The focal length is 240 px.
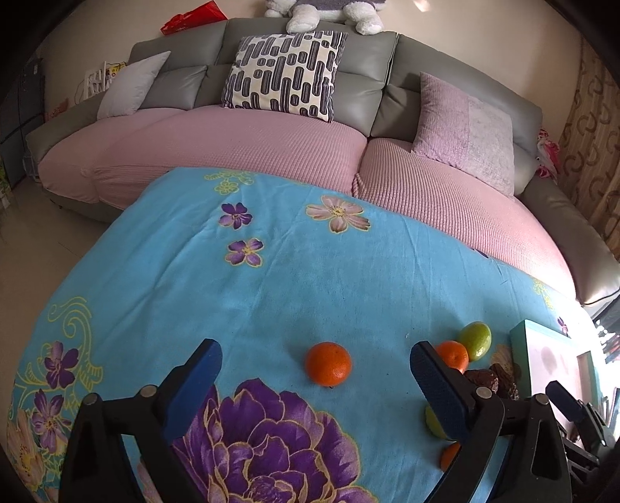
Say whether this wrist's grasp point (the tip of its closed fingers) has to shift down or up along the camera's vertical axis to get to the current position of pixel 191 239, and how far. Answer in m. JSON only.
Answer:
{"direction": "up", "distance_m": 0.073}

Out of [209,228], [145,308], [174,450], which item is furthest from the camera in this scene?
[209,228]

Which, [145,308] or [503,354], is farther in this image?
[503,354]

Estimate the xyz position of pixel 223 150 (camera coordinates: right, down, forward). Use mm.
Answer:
(-188, -253, 419)

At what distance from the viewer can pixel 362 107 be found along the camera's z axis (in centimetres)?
70.5

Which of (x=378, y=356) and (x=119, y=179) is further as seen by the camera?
(x=119, y=179)

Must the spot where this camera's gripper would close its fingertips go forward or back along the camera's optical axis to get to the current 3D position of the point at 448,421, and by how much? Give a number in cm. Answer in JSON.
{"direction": "back", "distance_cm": 6.5}

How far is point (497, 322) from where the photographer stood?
0.808 ft

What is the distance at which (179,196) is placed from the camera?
28.2 centimetres

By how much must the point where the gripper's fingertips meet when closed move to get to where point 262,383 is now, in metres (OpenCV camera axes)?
(-0.039, 0.050, 0.035)

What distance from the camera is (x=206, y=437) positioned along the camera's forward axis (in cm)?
12.6

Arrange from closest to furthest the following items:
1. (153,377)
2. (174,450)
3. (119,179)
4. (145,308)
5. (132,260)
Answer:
(174,450)
(153,377)
(145,308)
(132,260)
(119,179)

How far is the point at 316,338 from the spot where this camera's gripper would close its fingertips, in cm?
7.3

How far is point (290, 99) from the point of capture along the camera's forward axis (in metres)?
0.592

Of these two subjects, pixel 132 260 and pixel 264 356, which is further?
pixel 132 260

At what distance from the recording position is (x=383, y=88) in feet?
2.264

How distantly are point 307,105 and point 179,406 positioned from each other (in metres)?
0.784

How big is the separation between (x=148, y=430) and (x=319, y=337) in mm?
166

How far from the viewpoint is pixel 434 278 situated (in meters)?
0.273

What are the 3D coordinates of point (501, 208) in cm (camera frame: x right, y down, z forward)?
(50.5, -17.4, 47.9)

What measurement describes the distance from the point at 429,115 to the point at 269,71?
0.528 m

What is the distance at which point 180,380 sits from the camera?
0.070 m

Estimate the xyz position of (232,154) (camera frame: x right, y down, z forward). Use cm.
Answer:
(-16.4, -23.9, 41.5)

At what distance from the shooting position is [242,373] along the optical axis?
167 millimetres

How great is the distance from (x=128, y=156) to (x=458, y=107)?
3.264 feet

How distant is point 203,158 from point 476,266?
535 mm

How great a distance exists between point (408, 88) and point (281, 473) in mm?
1094
